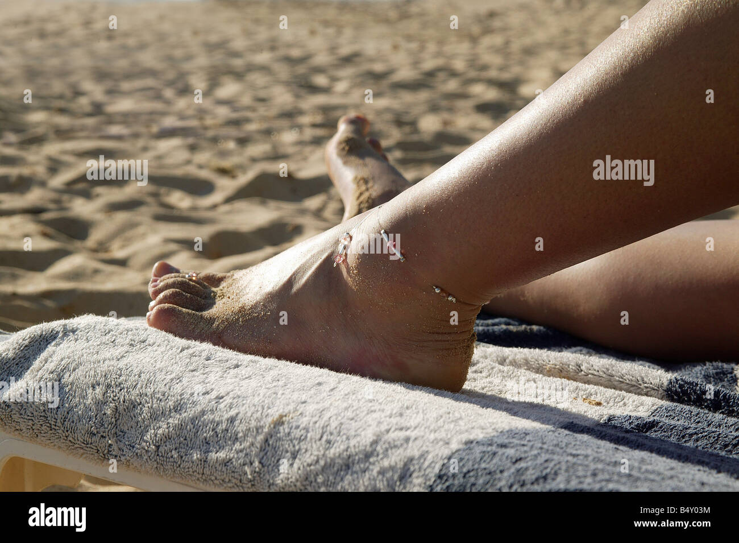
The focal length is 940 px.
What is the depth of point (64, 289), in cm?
84.8
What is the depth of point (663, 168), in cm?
50.3
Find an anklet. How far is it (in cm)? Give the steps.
Pixel: (391, 248)
Opposite edges: (342, 235), (456, 298)
Span in pixels = sqrt((456 - 342)**2 + (298 - 235)**2) = 130 px
Physical span ~ 8.8 cm
Distance = focal length * physical span / span in pixels = 940 * 8.8 / 130 = 63.6 cm
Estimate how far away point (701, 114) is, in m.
0.490
